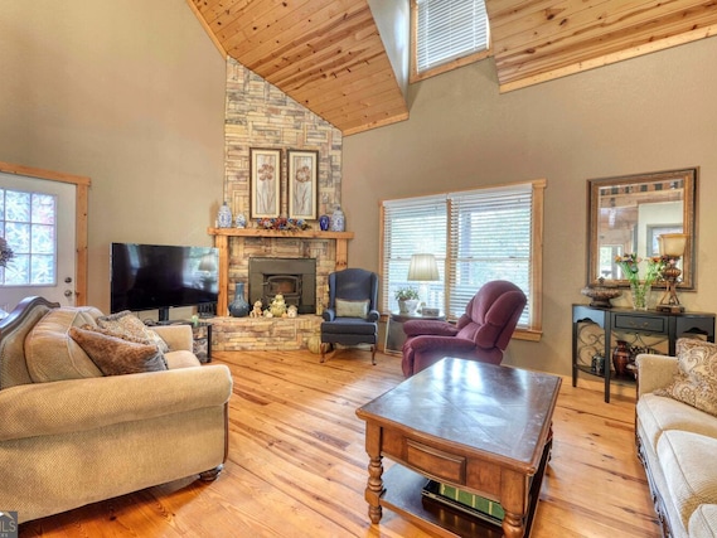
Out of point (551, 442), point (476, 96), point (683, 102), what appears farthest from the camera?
point (476, 96)

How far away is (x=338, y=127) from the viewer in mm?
5209

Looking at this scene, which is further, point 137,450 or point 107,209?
point 107,209

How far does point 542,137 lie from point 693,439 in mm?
3136

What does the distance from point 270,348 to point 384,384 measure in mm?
1834

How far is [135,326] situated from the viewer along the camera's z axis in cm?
218

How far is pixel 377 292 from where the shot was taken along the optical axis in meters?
4.75

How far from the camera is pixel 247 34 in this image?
175 inches

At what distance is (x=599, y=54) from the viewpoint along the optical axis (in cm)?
349

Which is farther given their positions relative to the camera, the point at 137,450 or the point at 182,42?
the point at 182,42

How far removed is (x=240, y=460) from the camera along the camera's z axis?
2.07 meters

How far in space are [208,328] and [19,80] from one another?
3087 millimetres

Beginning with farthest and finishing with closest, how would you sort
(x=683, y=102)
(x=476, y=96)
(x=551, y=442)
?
(x=476, y=96) → (x=683, y=102) → (x=551, y=442)

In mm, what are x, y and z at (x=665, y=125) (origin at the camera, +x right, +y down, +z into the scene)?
(2773, -1301, 3260)

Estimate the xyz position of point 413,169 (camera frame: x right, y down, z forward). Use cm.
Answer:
(73, -133, 463)

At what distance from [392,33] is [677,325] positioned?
4248mm

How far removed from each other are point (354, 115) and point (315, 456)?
14.5ft

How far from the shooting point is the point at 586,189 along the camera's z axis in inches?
141

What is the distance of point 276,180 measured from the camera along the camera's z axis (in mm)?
4936

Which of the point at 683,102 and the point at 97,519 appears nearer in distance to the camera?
the point at 97,519

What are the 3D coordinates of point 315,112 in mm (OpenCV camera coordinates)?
(-657, -2347, 5112)

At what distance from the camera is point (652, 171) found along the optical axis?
3315 mm

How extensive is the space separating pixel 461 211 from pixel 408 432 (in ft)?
10.9
